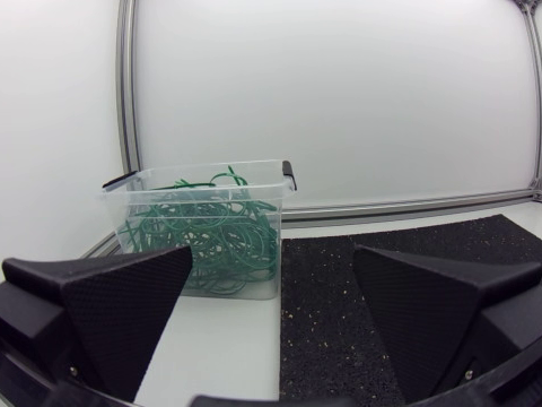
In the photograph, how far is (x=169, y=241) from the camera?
12.88 inches

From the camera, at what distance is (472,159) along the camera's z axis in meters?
0.577

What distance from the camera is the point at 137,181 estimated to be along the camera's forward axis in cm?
43.0

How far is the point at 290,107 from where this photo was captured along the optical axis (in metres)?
0.565

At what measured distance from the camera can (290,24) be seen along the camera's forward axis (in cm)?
49.5

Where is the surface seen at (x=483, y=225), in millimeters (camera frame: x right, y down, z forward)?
(507, 64, 455)

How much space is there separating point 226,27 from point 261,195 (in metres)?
0.474

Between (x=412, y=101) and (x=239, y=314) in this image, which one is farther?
(x=412, y=101)

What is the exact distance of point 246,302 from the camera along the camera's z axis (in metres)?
0.357

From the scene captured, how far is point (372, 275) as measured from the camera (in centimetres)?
9.0

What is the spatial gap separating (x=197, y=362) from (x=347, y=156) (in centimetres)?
53.3

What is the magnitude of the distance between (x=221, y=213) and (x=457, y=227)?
1.700ft

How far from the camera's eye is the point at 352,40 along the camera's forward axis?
1.642 feet

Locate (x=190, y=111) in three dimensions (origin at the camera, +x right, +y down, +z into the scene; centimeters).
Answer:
(-19.8, -22.2, 57.4)

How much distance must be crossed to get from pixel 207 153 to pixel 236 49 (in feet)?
0.869

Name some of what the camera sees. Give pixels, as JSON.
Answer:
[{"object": "transparent bin", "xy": [192, 185]}]

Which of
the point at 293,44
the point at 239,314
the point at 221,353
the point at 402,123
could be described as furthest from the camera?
the point at 402,123

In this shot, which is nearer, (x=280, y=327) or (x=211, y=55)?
(x=280, y=327)
